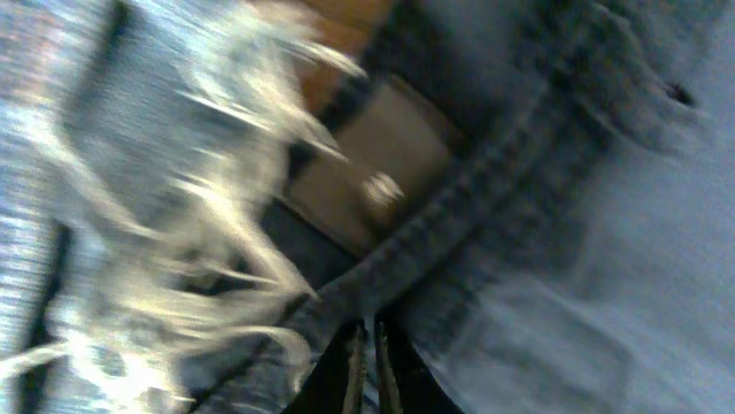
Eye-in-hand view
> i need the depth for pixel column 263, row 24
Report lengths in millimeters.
98mm, roughly.
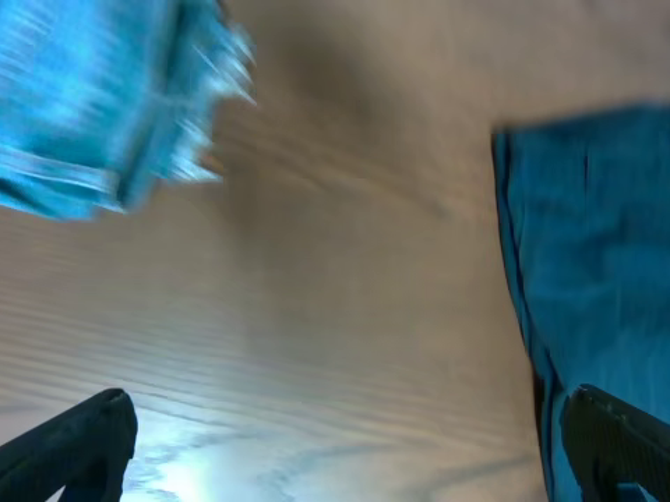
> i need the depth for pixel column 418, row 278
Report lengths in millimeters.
359mm, roughly.
